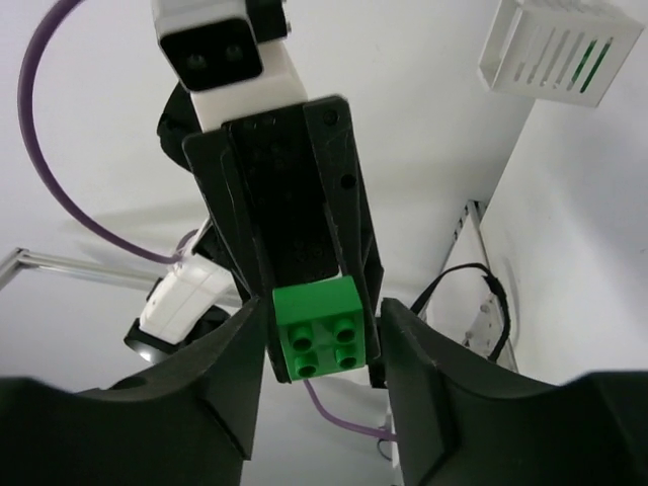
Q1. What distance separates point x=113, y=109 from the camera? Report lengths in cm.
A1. Approx. 71.7 cm

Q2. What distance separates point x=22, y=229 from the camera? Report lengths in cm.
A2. Approx. 95.7 cm

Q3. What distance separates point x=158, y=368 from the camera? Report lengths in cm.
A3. Approx. 8.2 cm

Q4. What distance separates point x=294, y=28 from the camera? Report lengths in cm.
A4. Approx. 57.9 cm

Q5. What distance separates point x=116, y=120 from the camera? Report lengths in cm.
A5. Approx. 73.1 cm

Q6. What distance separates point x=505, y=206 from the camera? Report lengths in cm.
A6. Approx. 56.8 cm

